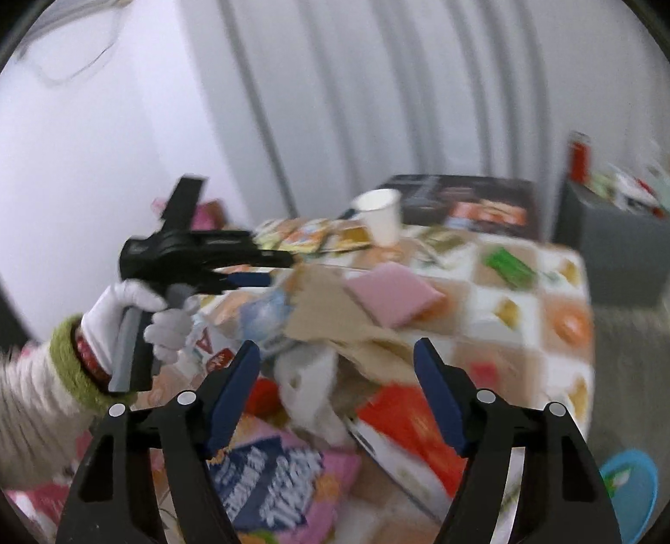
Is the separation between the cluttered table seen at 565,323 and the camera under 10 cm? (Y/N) N
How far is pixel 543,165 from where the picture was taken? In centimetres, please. roughly 69.9 cm
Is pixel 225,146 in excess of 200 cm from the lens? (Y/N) N
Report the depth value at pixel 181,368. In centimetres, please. roughly 34.1 cm
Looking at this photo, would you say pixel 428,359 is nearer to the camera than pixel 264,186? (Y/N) Y
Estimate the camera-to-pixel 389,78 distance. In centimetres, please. roughly 78.2 cm
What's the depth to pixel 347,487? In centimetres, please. roughly 15.1 cm
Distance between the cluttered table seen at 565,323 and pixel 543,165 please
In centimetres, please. roughly 83.5 cm
